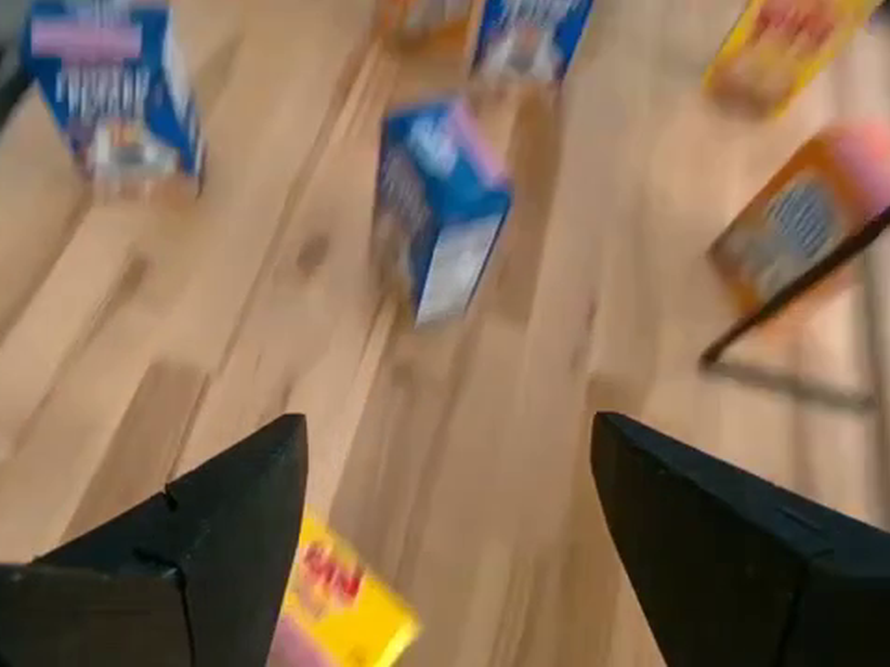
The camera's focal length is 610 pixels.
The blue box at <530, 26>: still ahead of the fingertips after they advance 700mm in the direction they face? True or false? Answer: false
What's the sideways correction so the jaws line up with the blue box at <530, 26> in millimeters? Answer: 83mm right
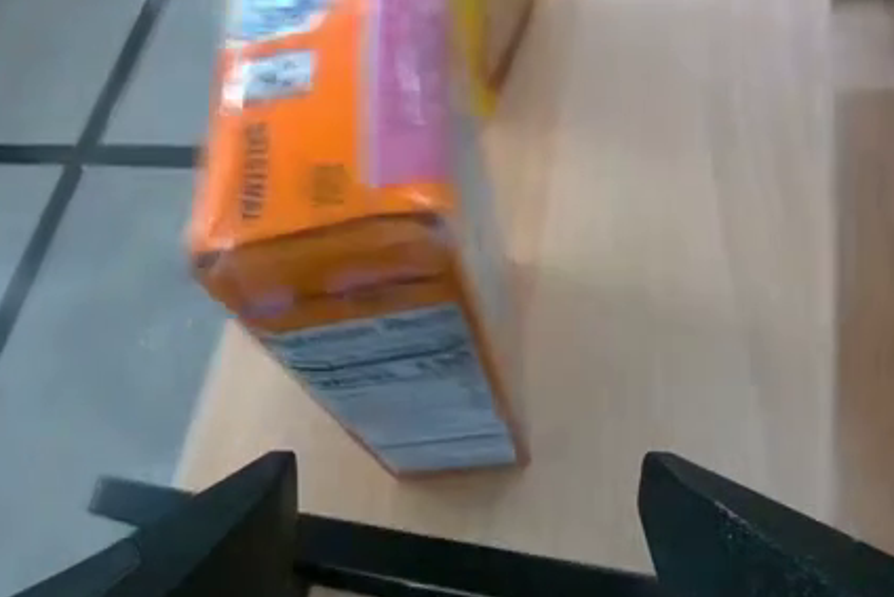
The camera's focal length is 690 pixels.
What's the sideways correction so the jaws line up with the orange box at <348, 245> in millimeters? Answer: 20mm left
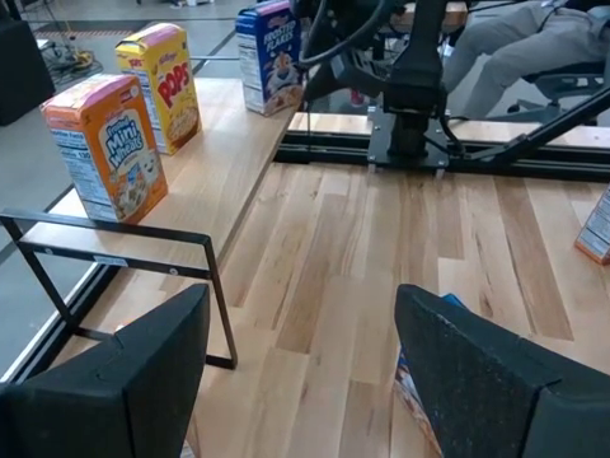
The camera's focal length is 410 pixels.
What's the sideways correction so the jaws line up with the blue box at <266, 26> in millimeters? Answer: 17mm left
